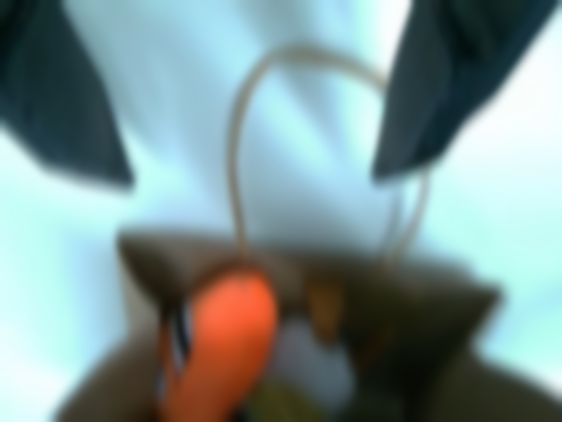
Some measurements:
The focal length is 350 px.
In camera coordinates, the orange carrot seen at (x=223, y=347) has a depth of 0.159m.
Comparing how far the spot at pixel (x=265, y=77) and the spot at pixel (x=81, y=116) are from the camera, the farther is the spot at pixel (x=265, y=77).
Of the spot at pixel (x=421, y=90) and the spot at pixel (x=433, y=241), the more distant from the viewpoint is the spot at pixel (x=433, y=241).
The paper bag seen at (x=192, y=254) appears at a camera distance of 0.174m.
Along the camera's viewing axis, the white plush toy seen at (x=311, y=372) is 0.174m out.
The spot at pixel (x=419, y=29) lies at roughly 0.067m from the camera.
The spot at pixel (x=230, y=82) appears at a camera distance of 0.138m.
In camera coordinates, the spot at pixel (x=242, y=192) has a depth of 0.167m.
